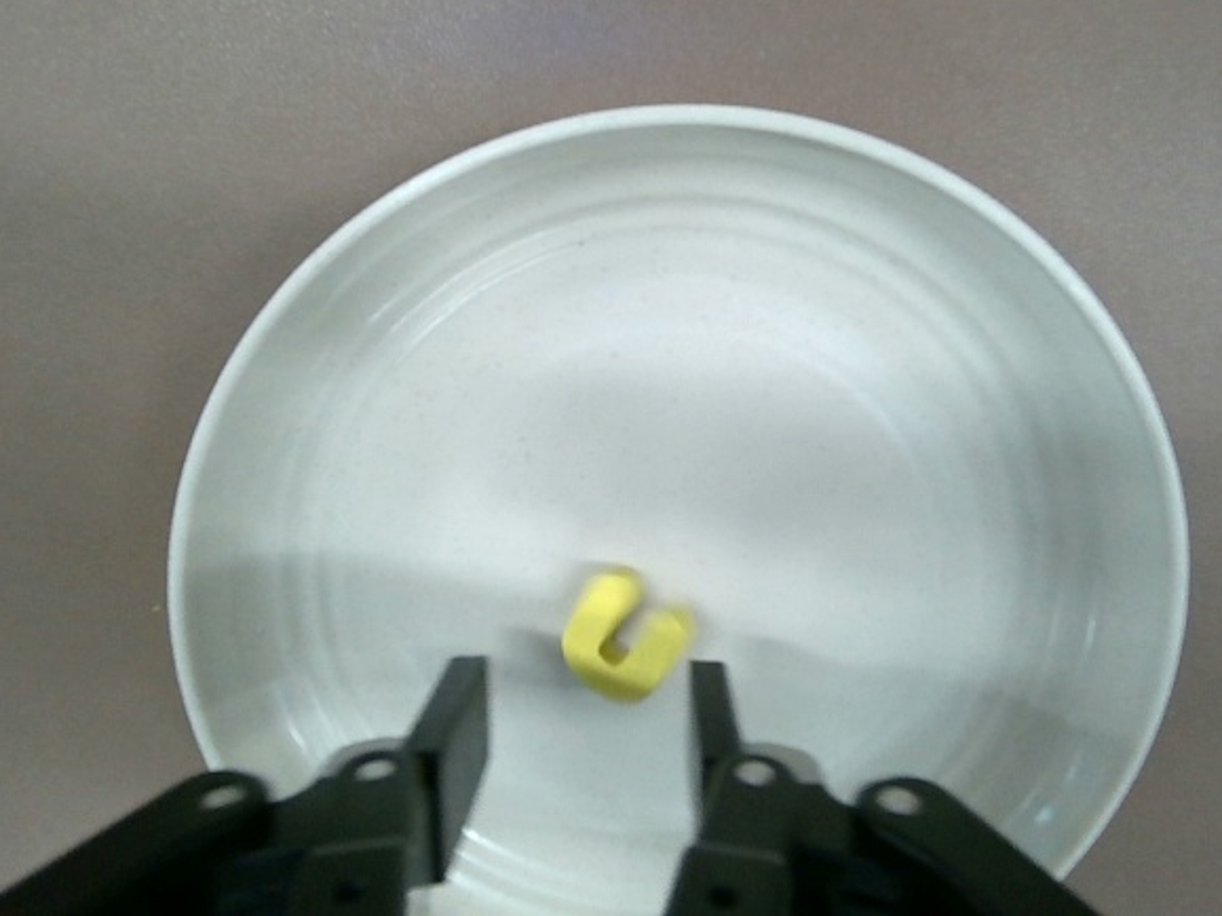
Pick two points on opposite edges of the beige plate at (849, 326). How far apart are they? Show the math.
Physical size: about 19.0 cm
Opposite edges: (170, 558), (1174, 460)
Size in the image = sqrt((1174 - 170)^2 + (558 - 460)^2) = 1009 px
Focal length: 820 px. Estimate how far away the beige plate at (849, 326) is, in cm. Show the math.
Depth = focal length * physical size / size in the image = 820 * 19.0 / 1009 = 15.4 cm
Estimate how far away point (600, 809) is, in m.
0.19
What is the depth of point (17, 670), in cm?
18.6
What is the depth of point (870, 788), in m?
0.11
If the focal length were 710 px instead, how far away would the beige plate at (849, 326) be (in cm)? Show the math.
Depth = focal length * physical size / size in the image = 710 * 19.0 / 1009 = 13.4 cm
